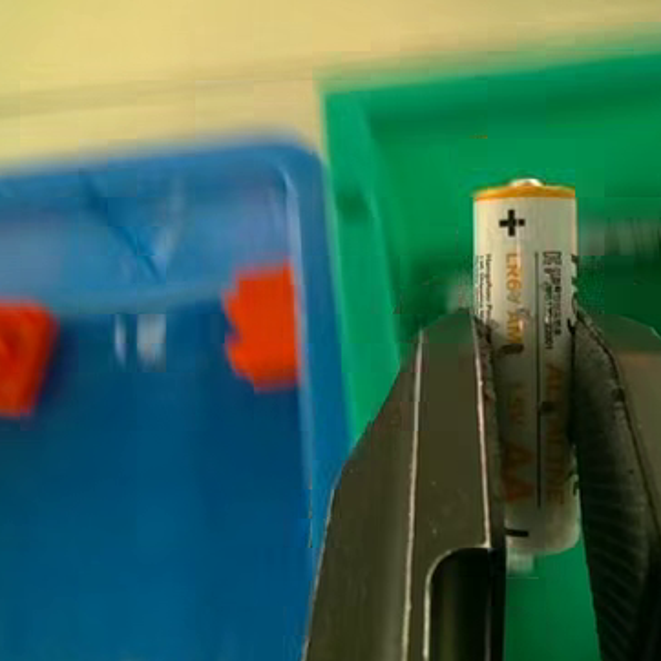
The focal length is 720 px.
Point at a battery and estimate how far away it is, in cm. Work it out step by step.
Pixel: (524, 220)
Endpoints: (524, 179), (526, 555)
Size in the image = sqrt((526 - 524)^2 + (555 - 179)^2) = 376 px
Physical size ≈ 4.7 cm
Distance from the camera = focal length * physical size / size in the image = 720 * 4.7 / 376 = 9.0 cm
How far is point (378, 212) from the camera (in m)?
0.160
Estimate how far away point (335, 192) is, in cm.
15.7
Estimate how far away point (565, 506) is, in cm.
8.9
